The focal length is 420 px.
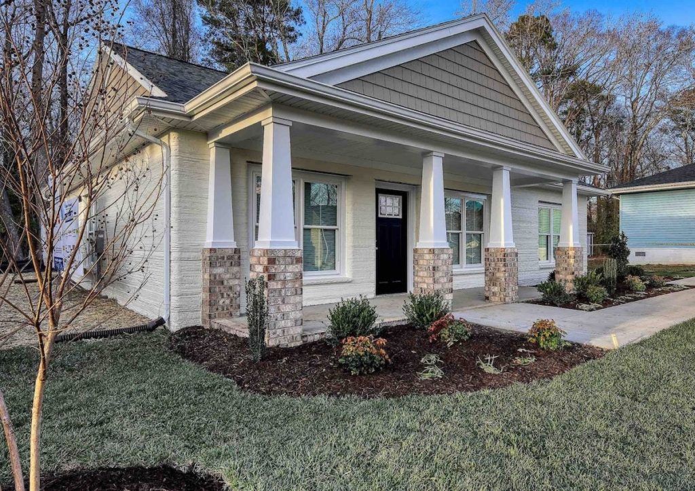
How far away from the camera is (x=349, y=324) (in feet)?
16.0

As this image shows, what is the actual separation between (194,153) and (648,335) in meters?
6.64

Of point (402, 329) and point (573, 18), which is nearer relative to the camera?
point (402, 329)

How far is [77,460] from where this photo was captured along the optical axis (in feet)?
8.36

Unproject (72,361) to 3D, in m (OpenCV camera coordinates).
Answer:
(-2.99, 1.26, 4.61)

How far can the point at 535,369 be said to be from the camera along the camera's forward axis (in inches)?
169

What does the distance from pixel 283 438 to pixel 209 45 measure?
19.1 m

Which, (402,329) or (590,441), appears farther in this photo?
(402,329)

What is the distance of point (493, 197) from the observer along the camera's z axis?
26.6ft

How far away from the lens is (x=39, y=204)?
1.90 meters

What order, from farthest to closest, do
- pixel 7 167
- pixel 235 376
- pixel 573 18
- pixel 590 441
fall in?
pixel 573 18 → pixel 235 376 → pixel 590 441 → pixel 7 167

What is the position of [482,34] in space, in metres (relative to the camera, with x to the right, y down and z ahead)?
(2.61, -4.08, 8.21)

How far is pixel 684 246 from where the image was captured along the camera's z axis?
18.3 metres

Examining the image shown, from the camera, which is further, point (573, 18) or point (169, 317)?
point (573, 18)

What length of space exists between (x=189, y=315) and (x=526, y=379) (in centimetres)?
442

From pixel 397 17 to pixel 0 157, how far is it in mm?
20420

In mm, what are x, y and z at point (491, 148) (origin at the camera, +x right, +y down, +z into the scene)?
(2529, -1702, 7418)

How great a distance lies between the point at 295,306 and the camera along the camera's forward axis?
5.00 metres

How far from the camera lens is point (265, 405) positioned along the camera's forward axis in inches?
133

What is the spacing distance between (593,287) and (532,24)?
17.9 metres

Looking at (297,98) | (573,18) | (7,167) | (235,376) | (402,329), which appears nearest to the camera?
(7,167)

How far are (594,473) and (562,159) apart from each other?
7620 millimetres

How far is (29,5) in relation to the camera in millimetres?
2398
